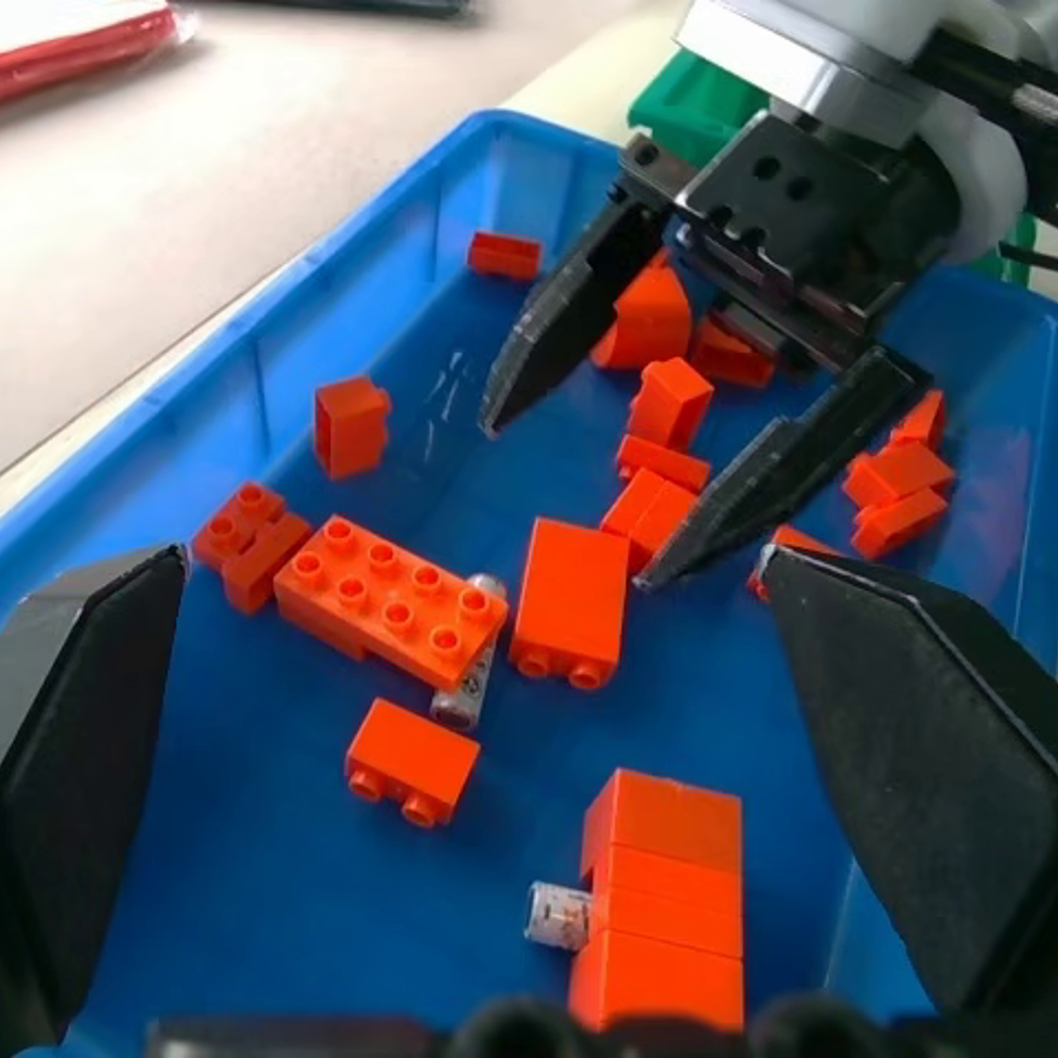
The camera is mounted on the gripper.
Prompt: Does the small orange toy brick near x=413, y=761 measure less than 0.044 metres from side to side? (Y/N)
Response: Y

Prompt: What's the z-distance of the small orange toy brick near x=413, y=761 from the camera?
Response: The range from the camera to the small orange toy brick near x=413, y=761 is 20.4 centimetres.

